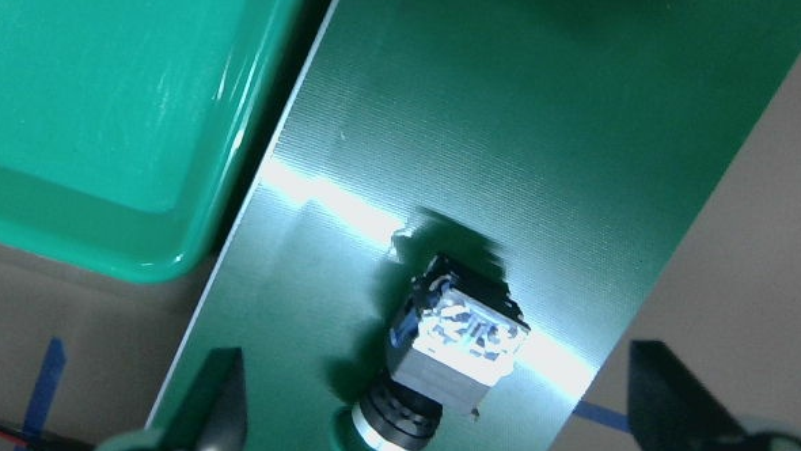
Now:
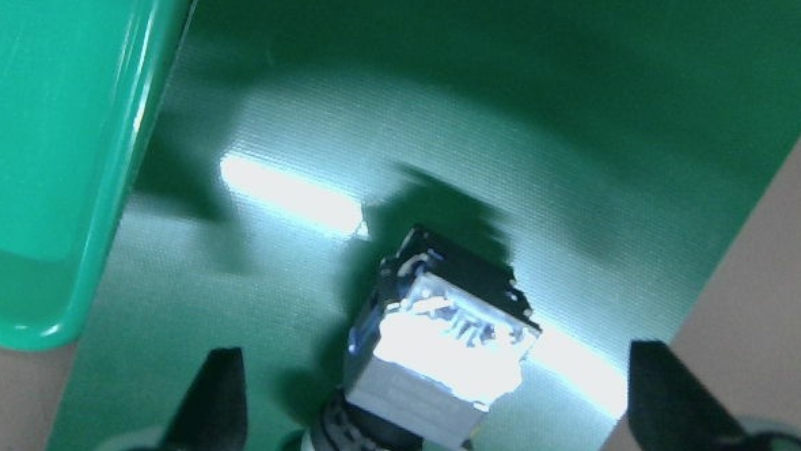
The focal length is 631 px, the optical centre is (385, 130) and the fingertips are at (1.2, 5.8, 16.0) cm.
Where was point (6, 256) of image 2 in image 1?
[119, 207]
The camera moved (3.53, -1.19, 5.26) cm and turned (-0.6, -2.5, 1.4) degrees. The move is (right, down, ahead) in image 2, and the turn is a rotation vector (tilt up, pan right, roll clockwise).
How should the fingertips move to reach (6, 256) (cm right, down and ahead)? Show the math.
Same point in image 1: (119, 207)
Lens distortion: small
Without the rotation = (119, 207) rotated by (0.6, 2.5, -1.4) degrees = (153, 205)
Disparity in x = 153 − 6 = 147 px
Pixels from centre = 153 − 385 = -232 px
Depth = (focal length × move right − pixels from centre × move ahead) / disparity = (631 × 3.53 − (-232) × 5.26) / 147 = (2227.43 − (-1220.32)) / 147 = 3447.75 / 147 = 23.5 cm
Right of the camera = (x − centre x) × depth / focal length = (6 − 385) × 23.5 / 631 = -14.1 cm
Down from the camera = (y − centre y) × depth / focal length = (256 − 130) × 23.5 / 631 = 4.7 cm
From the fingertips = (right, down, depth) − fingertips = (-14.1, 4.7, 23.5) − (1.2, 5.8, 16.0) = (-15.3, -1.1, 7.5) cm
Is that point where the fingertips would close? no
